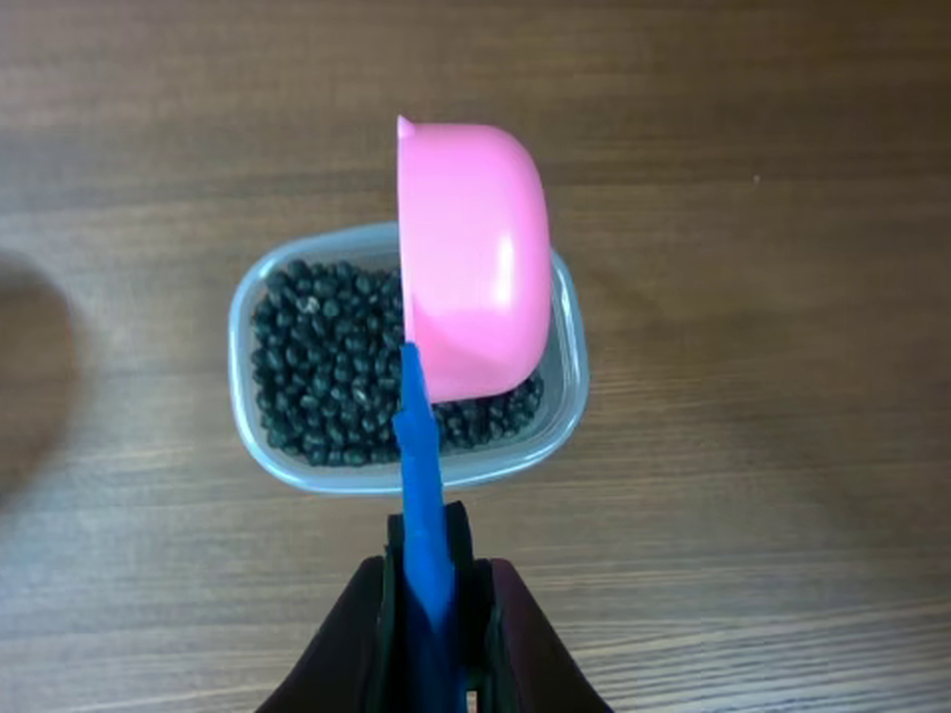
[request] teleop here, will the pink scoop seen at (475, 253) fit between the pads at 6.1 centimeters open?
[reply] Yep.
